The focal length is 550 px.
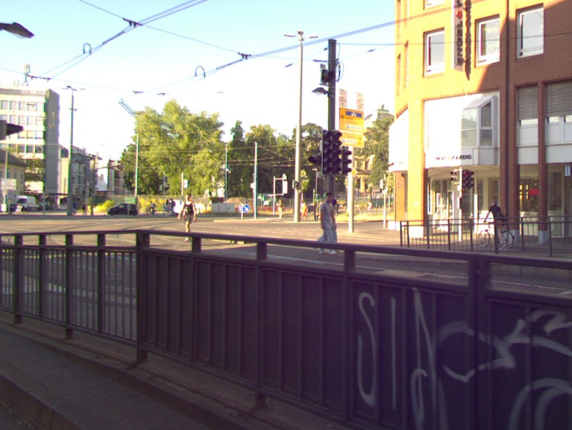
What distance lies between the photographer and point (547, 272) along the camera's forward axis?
10.1 meters

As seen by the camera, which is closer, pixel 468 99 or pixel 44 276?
pixel 44 276

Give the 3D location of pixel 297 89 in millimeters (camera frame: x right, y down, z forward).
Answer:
(964, -9512, 42544)

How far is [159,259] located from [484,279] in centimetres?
927

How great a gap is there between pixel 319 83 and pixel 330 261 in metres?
5.62

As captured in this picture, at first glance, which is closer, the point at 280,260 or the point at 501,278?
the point at 501,278

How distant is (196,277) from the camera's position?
12.0 metres

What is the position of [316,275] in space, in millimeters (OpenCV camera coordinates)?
(690, 1266, 11943)

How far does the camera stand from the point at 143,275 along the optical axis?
12.3m

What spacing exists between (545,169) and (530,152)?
0.98 m

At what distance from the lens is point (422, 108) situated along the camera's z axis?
84.7 ft

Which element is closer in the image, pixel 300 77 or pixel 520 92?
pixel 520 92

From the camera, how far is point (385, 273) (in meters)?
12.1

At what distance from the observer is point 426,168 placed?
25666mm

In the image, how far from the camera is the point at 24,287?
10.4m

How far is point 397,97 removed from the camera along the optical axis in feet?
101

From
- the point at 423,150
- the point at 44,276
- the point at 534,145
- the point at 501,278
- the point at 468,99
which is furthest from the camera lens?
the point at 423,150

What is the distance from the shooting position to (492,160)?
22881mm

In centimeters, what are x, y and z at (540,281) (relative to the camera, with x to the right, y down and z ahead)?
(499, 128, 1024)

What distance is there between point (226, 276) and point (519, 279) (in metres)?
6.09

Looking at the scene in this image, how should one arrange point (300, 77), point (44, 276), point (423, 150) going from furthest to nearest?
1. point (300, 77)
2. point (423, 150)
3. point (44, 276)

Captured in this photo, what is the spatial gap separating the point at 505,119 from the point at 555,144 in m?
2.35

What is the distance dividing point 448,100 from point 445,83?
2.57ft
